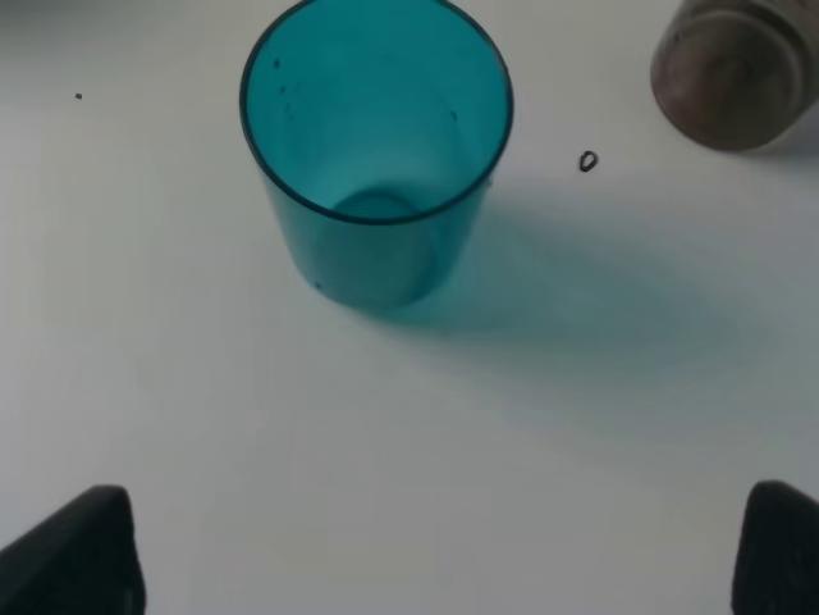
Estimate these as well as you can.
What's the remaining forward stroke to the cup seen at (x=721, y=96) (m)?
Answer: 0.209
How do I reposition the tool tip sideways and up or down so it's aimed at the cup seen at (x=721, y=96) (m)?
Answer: right 0.123, up 0.032
